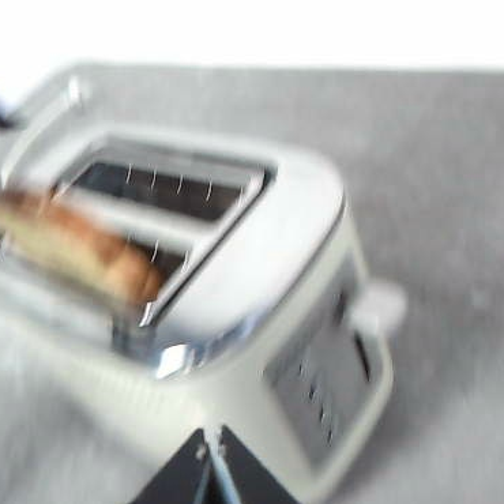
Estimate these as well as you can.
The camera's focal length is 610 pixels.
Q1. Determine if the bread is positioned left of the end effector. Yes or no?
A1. Yes

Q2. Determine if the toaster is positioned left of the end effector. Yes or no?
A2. No

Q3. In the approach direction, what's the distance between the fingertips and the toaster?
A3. 15.2cm

